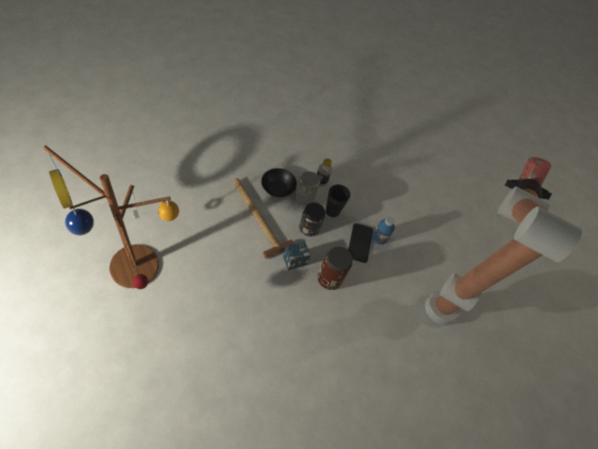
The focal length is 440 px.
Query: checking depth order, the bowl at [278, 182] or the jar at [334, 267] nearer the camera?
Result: The jar.
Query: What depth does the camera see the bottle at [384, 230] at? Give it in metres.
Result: ~1.53 meters.
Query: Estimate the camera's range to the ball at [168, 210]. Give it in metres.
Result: ~1.15 meters.
